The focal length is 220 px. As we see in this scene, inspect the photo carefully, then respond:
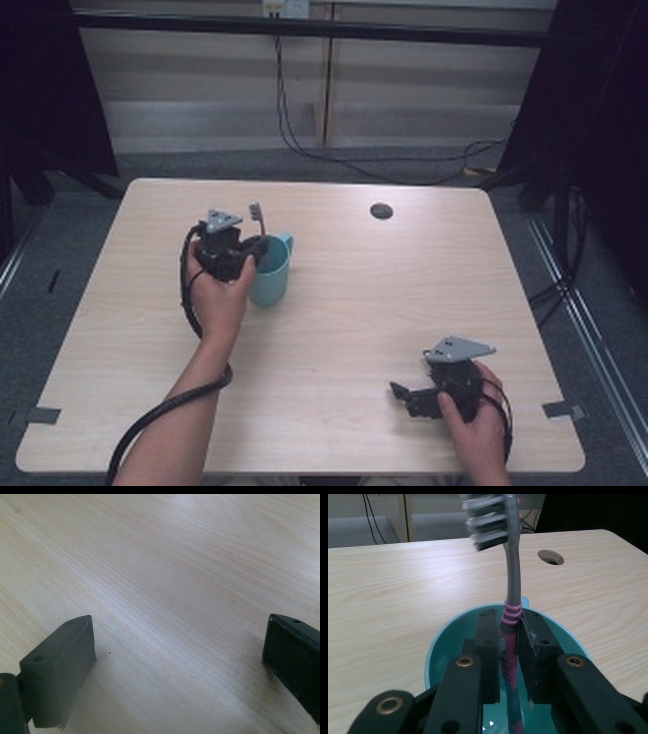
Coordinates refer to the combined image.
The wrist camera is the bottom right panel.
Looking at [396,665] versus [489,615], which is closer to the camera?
[489,615]

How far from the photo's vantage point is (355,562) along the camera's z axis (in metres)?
0.290

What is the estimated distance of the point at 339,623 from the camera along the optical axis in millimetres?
221

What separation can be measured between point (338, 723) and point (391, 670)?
0.053 meters

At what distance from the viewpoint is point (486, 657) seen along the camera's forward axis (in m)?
0.078

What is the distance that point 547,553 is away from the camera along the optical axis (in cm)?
41.2

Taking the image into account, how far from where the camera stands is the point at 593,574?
0.376m

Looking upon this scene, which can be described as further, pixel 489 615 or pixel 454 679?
pixel 489 615

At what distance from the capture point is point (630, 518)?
107.0cm

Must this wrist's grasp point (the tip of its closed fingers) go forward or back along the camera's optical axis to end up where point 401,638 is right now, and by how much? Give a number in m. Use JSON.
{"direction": "forward", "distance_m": 0.108}

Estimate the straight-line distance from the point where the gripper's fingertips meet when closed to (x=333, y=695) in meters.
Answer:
0.159

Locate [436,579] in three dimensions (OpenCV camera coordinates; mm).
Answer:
(-70, -47, 295)

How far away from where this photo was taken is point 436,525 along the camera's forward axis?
66.93 inches

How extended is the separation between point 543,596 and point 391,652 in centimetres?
20.9

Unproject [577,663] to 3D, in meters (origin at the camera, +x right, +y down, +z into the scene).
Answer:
(0.029, 0.016, 0.071)

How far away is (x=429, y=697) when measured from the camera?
6.8 cm

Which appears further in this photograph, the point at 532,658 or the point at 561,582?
the point at 561,582

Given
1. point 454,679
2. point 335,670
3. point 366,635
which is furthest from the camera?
point 366,635

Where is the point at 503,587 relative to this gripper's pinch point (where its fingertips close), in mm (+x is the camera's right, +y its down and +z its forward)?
(13, -45, 195)

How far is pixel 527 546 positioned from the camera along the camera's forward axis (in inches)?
15.96

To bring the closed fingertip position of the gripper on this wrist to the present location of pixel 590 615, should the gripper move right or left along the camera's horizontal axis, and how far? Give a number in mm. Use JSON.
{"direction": "right", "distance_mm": 132}

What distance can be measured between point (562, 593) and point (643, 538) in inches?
39.93

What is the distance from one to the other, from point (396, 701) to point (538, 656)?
0.047 m

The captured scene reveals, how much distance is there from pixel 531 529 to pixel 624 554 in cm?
169.3

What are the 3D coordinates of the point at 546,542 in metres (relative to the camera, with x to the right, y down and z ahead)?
(0.116, -0.142, 0.430)

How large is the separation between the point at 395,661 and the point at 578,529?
56.46 inches

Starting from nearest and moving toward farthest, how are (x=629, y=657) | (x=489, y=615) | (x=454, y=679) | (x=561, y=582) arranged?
1. (x=454, y=679)
2. (x=489, y=615)
3. (x=629, y=657)
4. (x=561, y=582)
